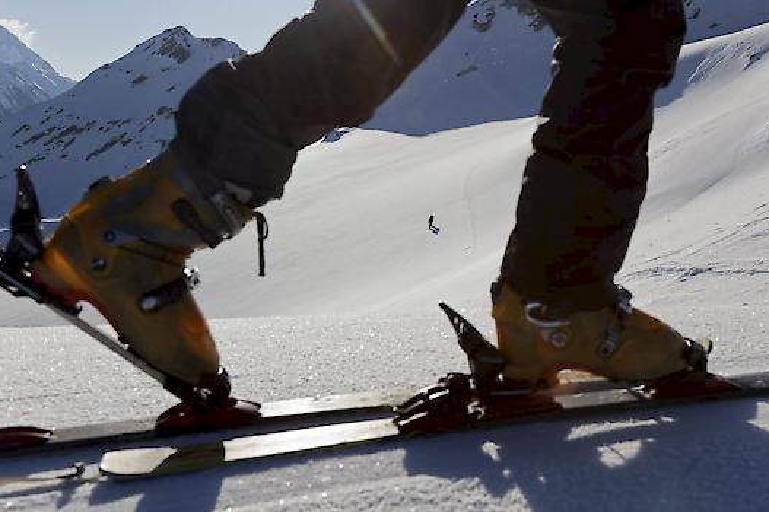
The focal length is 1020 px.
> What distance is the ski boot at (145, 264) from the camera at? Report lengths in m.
The camera is 1.44 meters from the ski boot at (145, 264).
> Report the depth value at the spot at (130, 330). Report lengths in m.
It's roughly 1.44 meters from the lens.
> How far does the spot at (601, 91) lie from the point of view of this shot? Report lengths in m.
1.45 meters from the camera.
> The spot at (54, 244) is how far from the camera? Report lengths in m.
About 1.44 meters.
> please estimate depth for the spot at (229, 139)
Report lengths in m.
Maybe 1.44 meters.
